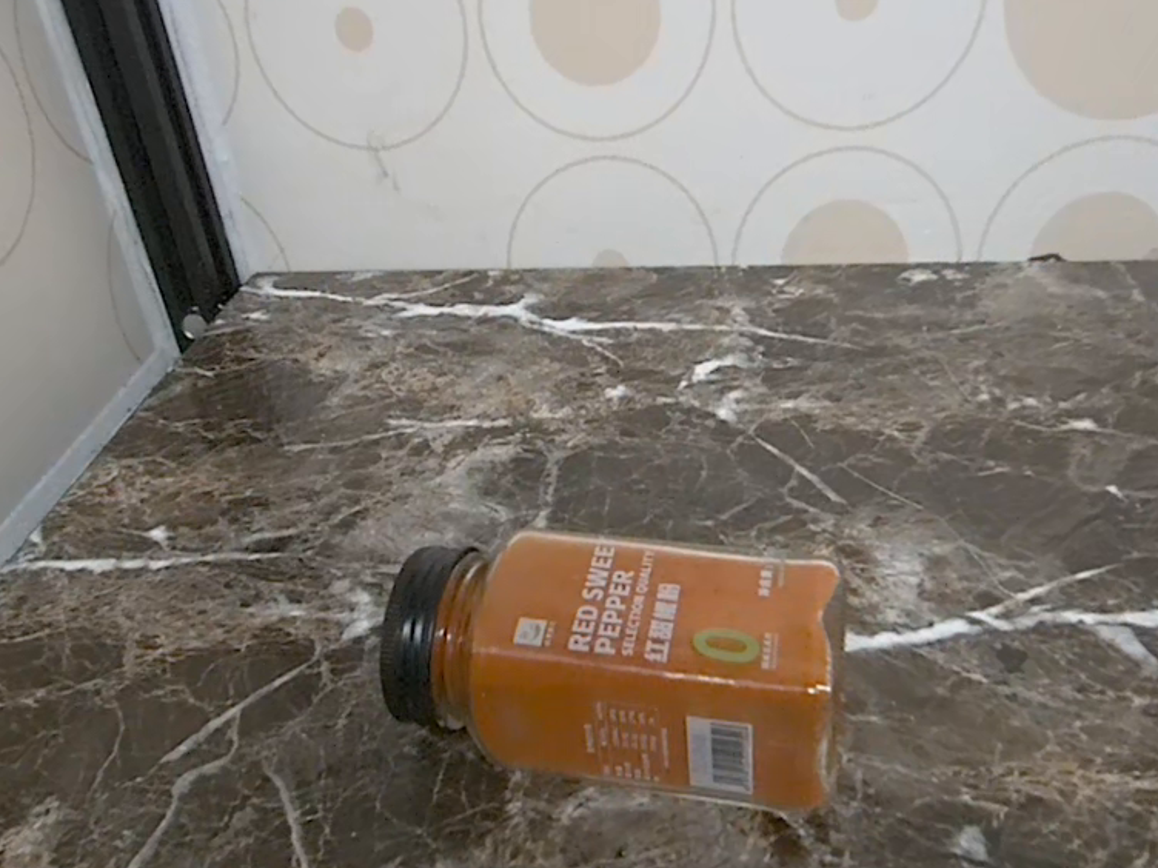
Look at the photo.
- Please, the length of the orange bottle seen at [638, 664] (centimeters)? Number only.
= 10.5
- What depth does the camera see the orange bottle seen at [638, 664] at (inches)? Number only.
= 8.9
